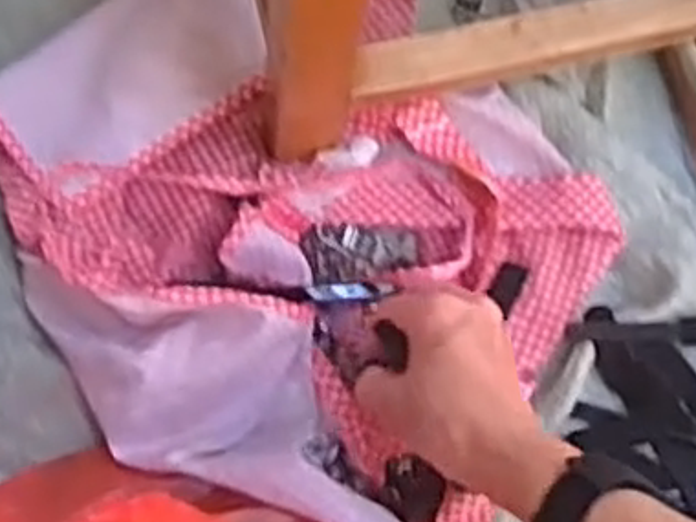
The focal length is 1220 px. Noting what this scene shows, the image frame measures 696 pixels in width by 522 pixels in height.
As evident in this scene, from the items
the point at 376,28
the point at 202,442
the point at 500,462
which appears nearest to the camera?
the point at 500,462

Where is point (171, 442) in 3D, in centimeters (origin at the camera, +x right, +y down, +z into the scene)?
(-9.4, 9.6, 65.0)

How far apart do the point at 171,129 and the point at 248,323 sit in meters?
0.13

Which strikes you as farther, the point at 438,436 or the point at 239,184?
the point at 239,184

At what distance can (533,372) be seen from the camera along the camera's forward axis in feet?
2.31

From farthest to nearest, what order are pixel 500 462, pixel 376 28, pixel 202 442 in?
pixel 376 28 > pixel 202 442 > pixel 500 462

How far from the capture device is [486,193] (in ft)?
2.34

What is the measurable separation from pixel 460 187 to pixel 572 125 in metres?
0.08

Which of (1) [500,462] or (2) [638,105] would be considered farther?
(2) [638,105]

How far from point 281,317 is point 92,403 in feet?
0.37

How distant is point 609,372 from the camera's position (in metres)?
0.72

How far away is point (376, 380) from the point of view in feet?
2.06

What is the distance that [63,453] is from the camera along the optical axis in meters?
0.67

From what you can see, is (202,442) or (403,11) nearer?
(202,442)

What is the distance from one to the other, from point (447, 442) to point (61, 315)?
23.5cm

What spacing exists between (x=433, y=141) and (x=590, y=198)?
0.10 m

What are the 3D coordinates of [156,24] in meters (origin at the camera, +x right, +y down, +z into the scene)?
(-0.110, -0.136, 0.692)

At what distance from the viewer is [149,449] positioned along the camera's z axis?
0.65 metres

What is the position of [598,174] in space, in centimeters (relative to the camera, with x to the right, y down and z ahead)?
(14.7, -5.1, 72.8)

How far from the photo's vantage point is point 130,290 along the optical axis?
2.123 ft

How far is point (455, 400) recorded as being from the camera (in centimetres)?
57.5

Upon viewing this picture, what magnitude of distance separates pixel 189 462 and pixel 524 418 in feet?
0.56

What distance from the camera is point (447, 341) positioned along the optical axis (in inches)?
23.28
